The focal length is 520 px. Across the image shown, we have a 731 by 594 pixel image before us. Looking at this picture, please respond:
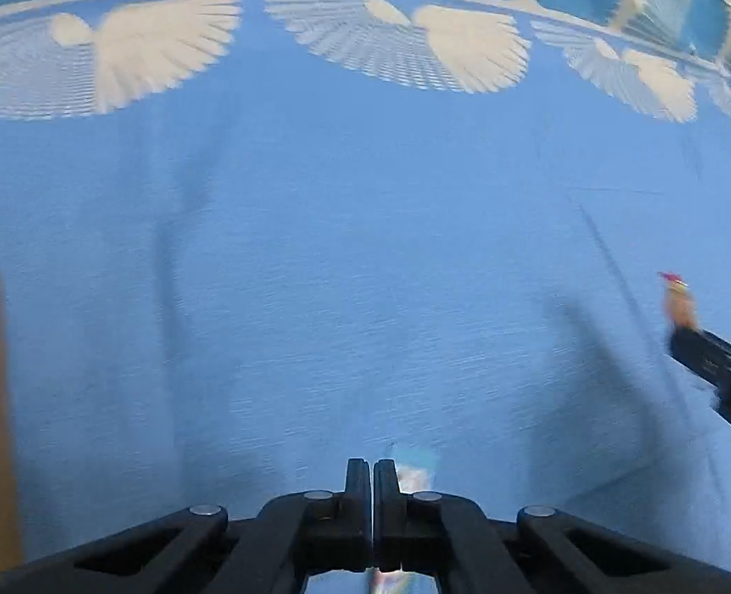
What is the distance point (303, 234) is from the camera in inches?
12.10

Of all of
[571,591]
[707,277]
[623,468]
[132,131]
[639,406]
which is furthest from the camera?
[707,277]

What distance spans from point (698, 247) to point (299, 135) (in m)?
0.356

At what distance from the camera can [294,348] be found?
26.7 centimetres

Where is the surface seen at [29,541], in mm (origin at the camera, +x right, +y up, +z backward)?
(-159, -110, -185)

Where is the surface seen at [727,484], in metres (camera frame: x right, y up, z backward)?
(0.252, -0.123, -0.277)

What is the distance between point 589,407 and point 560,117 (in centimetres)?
28.9

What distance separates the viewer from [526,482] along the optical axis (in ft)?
0.832

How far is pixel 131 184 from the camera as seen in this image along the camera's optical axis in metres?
0.303

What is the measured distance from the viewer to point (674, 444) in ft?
0.938

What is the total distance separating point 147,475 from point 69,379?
6.8 cm

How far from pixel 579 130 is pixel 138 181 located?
14.98 inches

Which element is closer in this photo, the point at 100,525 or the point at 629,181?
the point at 100,525

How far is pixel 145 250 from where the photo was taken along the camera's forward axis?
28.1cm

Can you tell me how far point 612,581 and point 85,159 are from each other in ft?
1.184

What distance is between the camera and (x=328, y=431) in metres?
0.248

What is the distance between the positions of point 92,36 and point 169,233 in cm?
24.1

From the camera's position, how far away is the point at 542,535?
0.266 ft

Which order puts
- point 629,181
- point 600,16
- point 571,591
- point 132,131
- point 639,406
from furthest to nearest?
point 600,16
point 629,181
point 132,131
point 639,406
point 571,591

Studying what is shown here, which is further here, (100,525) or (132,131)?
(132,131)

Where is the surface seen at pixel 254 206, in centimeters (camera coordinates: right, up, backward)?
(-6.8, 5.6, -31.1)

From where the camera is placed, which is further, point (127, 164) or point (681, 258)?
point (681, 258)

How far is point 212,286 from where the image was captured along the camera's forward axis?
277mm
